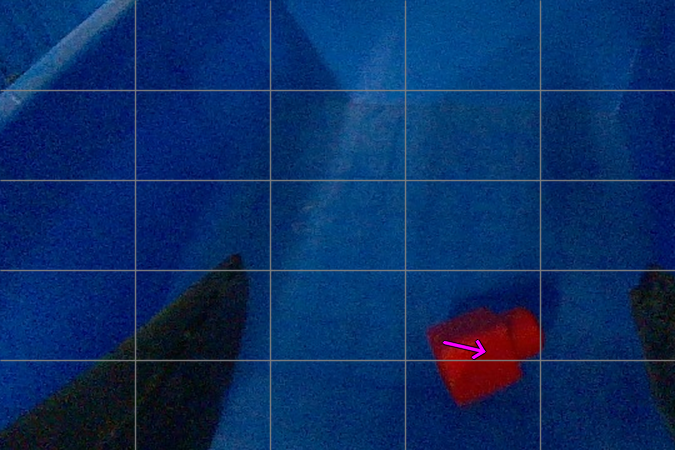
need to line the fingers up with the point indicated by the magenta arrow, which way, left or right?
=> Right.
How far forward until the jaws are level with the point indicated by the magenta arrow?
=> Approx. 0.096 m.
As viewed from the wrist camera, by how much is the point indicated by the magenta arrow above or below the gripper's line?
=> Down 0.143 m.
